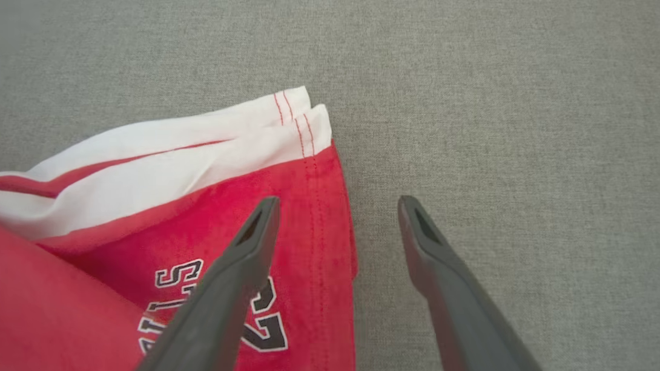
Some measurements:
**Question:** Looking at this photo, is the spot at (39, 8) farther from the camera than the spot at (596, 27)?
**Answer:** Yes.

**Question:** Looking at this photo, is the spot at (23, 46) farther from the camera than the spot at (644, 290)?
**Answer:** Yes.

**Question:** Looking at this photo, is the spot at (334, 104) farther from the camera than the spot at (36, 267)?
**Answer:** Yes.

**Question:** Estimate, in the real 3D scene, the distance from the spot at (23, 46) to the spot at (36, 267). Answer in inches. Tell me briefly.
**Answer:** Just about 7.4 in.

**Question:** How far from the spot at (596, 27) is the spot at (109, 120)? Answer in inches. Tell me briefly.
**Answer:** That's roughly 12.1 in.

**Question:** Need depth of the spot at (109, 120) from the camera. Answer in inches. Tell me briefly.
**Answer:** It's roughly 7.0 in from the lens.

